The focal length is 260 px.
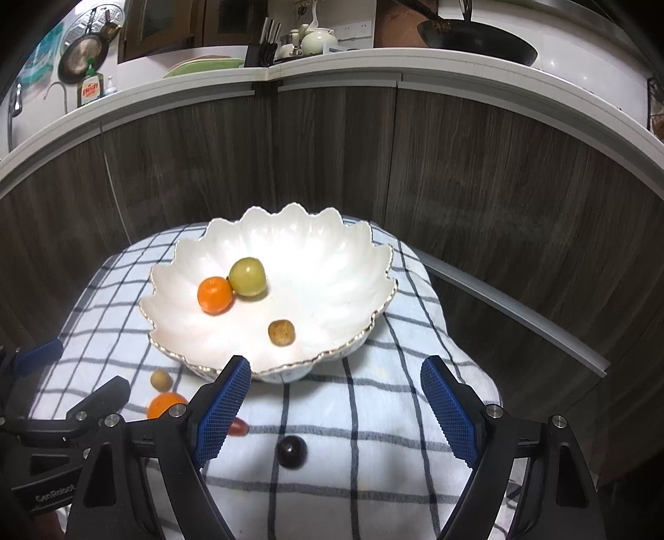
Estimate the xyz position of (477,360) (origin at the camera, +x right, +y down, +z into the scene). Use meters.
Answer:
(0.327, 0.172, 0.502)

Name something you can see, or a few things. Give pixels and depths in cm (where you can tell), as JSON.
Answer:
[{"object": "dark grape", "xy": [291, 451], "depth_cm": 16.0}, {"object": "white counter", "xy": [415, 70]}, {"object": "grey rail", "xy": [519, 308], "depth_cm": 38.7}, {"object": "white scalloped bowl", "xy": [332, 250], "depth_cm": 34.9}]

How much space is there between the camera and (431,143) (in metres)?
0.36

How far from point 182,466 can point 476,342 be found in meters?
0.56

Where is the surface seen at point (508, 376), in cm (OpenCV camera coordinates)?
(39.0, 20.4, 45.4)

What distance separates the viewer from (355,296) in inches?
11.55

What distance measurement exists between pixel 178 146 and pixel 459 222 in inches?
24.32

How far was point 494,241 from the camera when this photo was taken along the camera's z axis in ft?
1.22

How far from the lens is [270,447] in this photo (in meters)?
0.18

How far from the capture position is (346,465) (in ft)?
0.55

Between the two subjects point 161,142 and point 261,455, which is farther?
point 161,142

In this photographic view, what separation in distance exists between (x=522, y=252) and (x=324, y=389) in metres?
0.37

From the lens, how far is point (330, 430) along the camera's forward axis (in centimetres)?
19.2

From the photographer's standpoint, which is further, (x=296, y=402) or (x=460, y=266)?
(x=460, y=266)

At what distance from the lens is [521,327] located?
39.1 cm

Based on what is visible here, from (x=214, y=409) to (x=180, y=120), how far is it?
0.62 meters

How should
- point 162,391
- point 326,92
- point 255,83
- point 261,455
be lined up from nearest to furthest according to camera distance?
point 261,455 < point 162,391 < point 326,92 < point 255,83

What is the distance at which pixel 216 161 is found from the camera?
0.54 m
